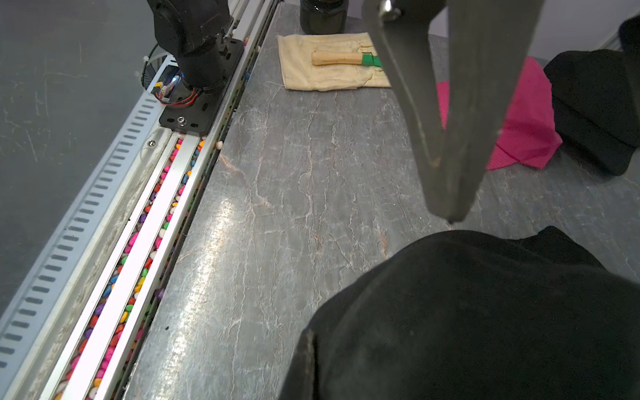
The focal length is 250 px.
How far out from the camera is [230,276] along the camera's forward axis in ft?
0.97

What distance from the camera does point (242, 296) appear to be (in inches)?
11.40

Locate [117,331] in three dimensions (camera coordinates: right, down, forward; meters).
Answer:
(-0.219, 0.132, 0.267)

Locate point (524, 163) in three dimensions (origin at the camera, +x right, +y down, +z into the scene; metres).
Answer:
(0.330, -0.055, 0.413)

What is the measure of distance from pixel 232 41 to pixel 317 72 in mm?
163

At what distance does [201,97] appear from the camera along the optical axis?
0.39 metres

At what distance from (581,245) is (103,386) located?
2.001ft

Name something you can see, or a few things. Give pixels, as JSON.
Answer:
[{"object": "held cap", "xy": [481, 333]}]

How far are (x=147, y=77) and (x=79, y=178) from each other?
0.18m

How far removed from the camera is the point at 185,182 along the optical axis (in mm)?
347

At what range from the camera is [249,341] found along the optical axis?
271 millimetres

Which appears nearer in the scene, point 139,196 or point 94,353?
point 94,353

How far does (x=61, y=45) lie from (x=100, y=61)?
3.00 inches

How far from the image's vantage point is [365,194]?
14.30 inches

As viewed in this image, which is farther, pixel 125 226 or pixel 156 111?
pixel 156 111

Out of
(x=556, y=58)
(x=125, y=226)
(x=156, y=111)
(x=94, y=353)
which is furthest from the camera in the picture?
(x=556, y=58)

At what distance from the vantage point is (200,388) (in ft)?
0.82

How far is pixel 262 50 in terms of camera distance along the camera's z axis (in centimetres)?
46.4
